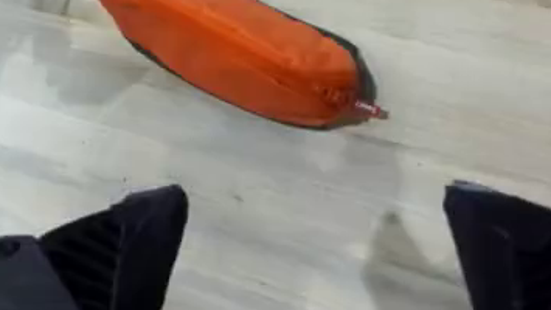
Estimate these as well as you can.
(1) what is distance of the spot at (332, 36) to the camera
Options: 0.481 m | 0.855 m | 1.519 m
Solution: 0.481 m
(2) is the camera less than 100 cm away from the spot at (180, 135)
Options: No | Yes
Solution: Yes
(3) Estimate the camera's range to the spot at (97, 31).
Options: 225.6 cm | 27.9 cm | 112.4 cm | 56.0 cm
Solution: 56.0 cm
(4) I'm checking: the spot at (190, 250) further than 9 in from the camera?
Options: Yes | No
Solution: Yes
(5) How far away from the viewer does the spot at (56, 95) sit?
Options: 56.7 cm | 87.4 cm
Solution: 56.7 cm
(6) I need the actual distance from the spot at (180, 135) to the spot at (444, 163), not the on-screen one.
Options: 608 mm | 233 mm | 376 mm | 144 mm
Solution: 233 mm
